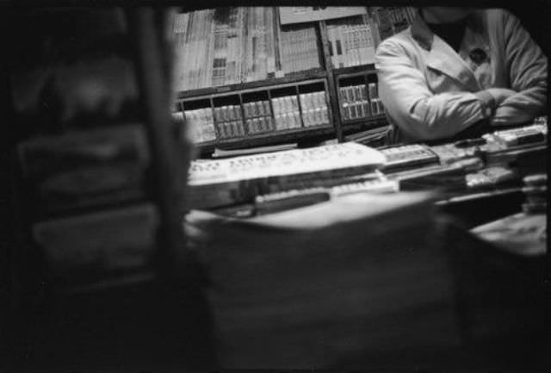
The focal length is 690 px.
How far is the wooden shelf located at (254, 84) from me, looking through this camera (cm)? 278.9 centimetres
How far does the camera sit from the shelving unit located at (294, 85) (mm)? 2816 millimetres
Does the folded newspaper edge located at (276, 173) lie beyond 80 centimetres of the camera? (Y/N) Y
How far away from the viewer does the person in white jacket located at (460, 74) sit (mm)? 2030 millimetres
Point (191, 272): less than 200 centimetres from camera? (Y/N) Y
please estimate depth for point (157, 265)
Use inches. 58.4 inches
